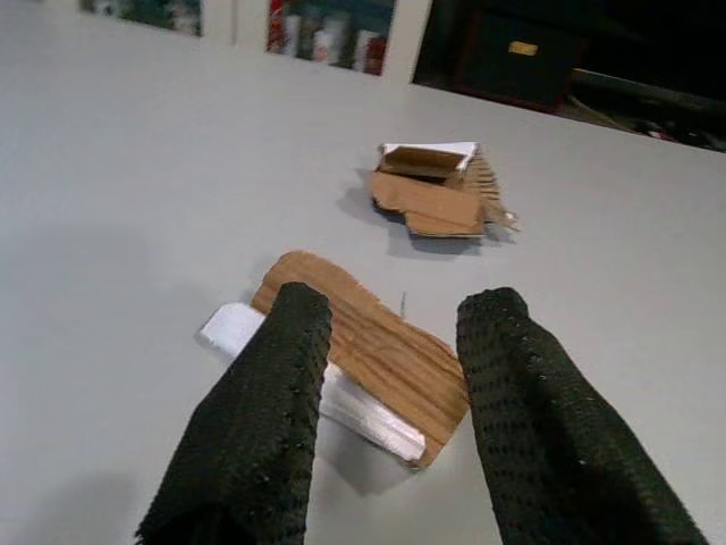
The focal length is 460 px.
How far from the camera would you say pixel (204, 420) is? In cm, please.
Looks like 6.2 centimeters.
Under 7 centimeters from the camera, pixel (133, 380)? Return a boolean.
false
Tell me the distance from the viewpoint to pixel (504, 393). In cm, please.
The depth is 7.5 centimeters.
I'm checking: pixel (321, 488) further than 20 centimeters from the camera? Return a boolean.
false
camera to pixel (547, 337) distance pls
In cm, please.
Somewhere near 8.0 centimeters.
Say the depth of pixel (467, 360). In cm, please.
9.9 centimeters from the camera.
